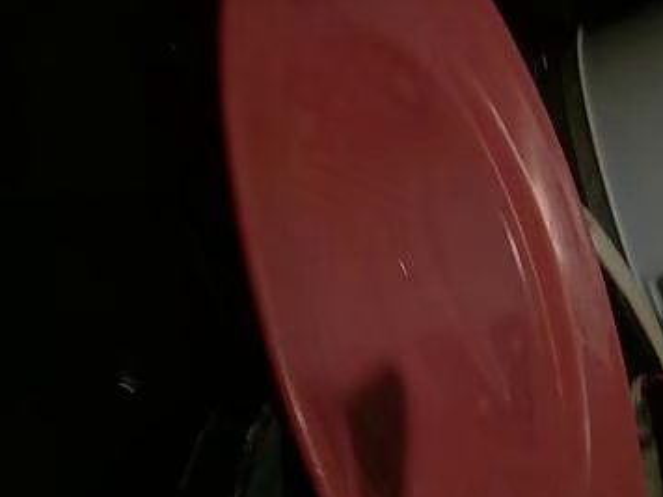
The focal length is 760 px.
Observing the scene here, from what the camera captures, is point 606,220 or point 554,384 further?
point 606,220

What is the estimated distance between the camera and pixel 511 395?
0.194m

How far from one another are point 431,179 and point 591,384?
0.278 feet

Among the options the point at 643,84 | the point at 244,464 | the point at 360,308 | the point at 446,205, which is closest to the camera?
the point at 244,464

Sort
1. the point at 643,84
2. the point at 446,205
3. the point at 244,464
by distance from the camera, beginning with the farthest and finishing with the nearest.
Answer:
the point at 643,84 → the point at 446,205 → the point at 244,464

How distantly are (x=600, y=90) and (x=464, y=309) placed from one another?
0.248 m

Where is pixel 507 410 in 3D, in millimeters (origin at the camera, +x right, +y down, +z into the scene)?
(45, 42, 190)

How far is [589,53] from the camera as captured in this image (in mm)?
409

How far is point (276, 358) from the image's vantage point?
3.50 inches

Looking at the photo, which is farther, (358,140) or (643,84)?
(643,84)

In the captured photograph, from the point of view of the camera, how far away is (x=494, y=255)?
0.222 m

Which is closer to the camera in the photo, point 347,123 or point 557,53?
point 347,123

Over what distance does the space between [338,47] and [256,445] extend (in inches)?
4.20

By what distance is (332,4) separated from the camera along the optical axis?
165 millimetres

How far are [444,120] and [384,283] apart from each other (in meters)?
0.071

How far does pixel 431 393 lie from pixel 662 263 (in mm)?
277

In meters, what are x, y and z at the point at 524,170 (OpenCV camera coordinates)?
(0.062, -0.026, 0.242)

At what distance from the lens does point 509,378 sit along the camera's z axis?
7.79 inches

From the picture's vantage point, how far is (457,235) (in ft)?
0.675

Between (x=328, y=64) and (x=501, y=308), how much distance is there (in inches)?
3.51

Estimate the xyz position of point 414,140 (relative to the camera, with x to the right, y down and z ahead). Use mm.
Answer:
(22, -28, 198)

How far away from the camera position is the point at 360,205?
16.4 cm

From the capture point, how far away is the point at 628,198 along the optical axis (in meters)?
0.384
